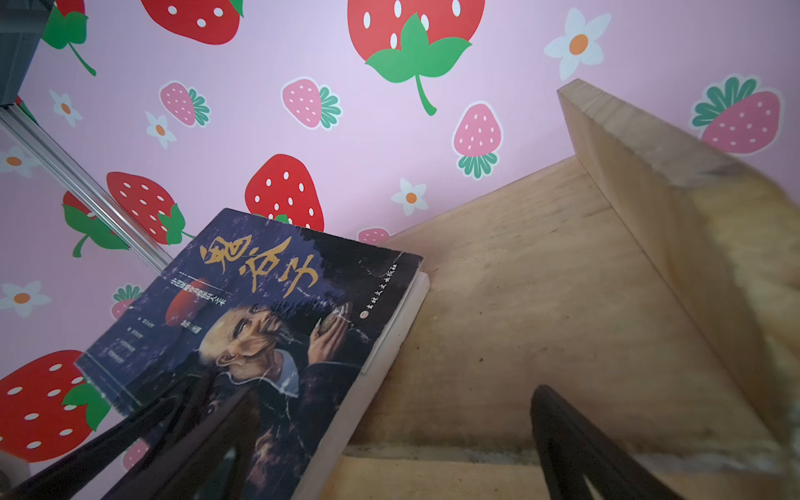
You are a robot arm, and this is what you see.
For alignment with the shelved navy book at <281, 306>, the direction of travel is left.
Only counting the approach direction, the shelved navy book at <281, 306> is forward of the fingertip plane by 7.3 cm.
